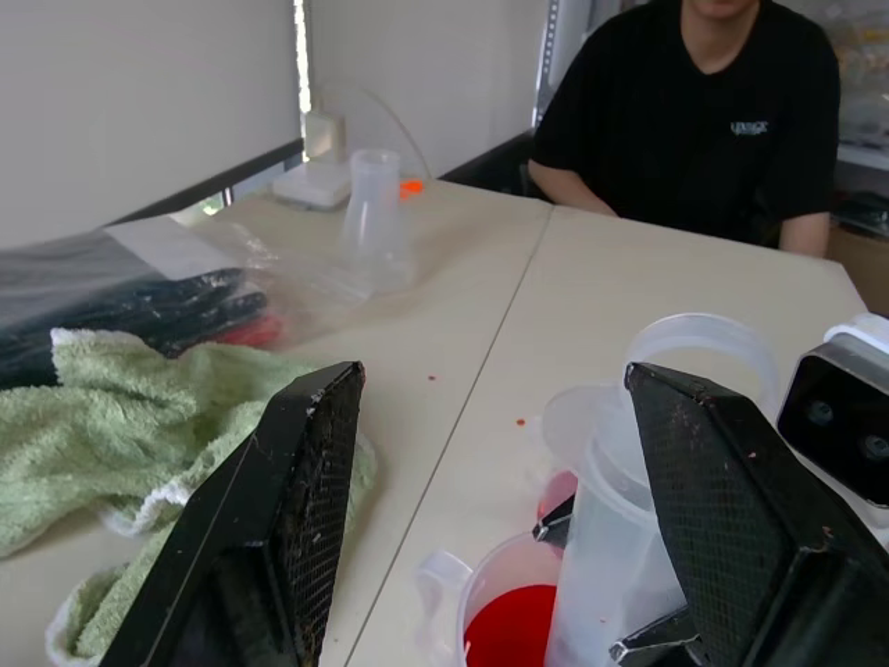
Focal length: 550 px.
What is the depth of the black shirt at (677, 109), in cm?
90.7
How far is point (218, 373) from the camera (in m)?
0.39
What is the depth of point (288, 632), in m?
0.07
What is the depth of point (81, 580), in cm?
29.1
